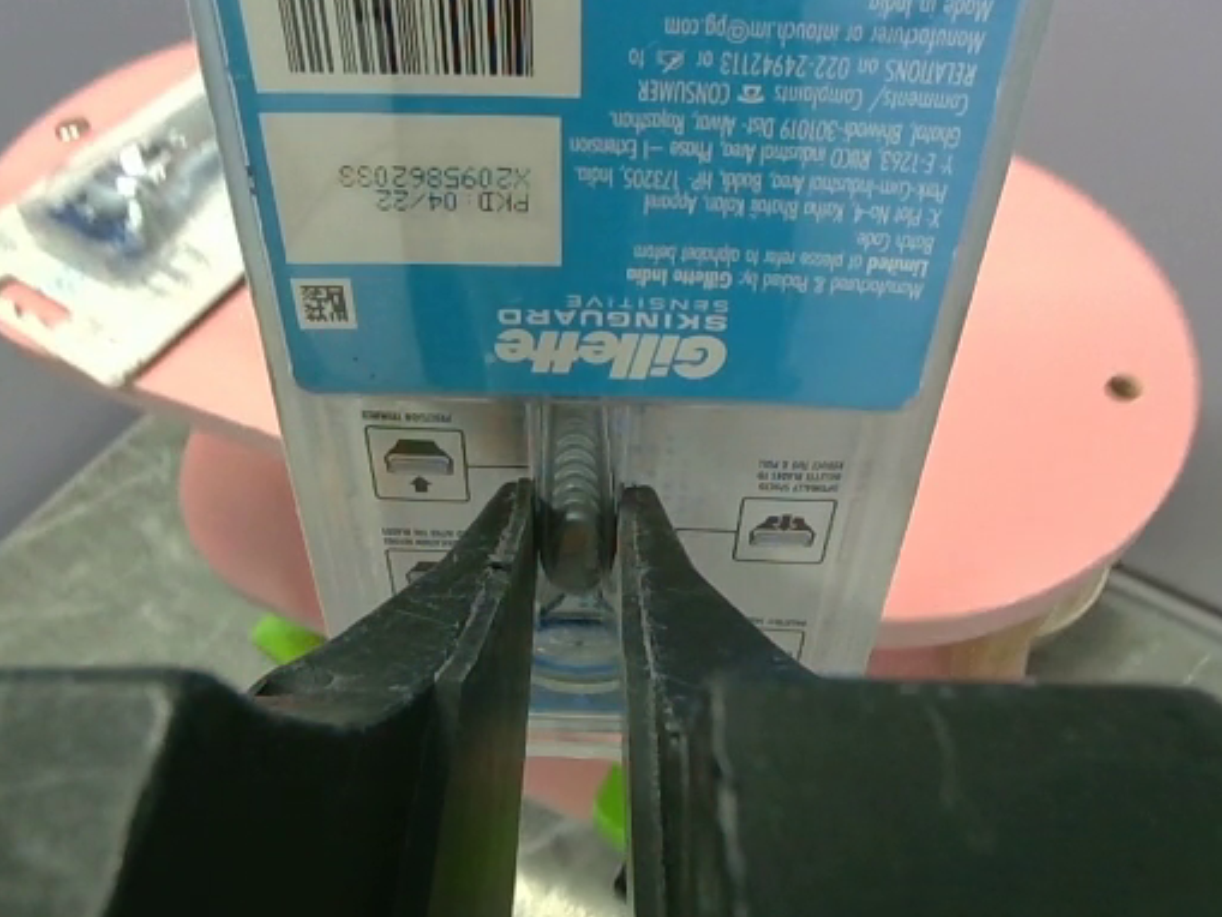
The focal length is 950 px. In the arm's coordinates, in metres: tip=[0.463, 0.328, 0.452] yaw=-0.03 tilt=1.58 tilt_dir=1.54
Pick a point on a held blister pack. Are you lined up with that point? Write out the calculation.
Held blister pack: pixel (618, 61)
Going straight down, the gripper lands at: (577, 508)
Error right in the picture ≈ 0.013 m
Error up in the picture ≈ 0.003 m
Picture right, in the arm's axes = (cos(yaw), sin(yaw)) = (cos(-0.03), sin(-0.03)) = (1.000, -0.030)
Picture up, in the arm's axes = (-sin(yaw), cos(yaw)) = (0.030, 1.000)
Move = error right * picture right + error up * picture up = 0.013 * (1.000, -0.030) + 0.003 * (0.030, 1.000) = (0.013, 0.003) m
Goal = tip + move = (0.463, 0.328) + (0.013, 0.003) = (0.476, 0.331) m
Distance to move = sqrt(0.013^2 + 0.003^2) = 0.013 m
Lined up (within 0.02 m)? 0.013 < 0.02, so yes
